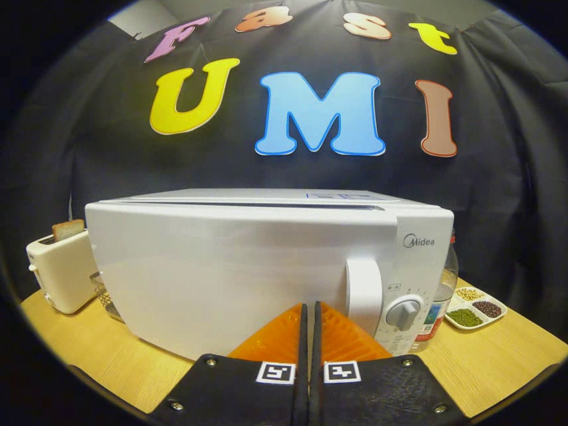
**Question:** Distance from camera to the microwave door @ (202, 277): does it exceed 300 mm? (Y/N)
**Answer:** N

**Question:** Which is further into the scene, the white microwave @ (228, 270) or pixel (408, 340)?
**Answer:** pixel (408, 340)

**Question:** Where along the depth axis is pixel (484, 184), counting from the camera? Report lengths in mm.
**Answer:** 456 mm

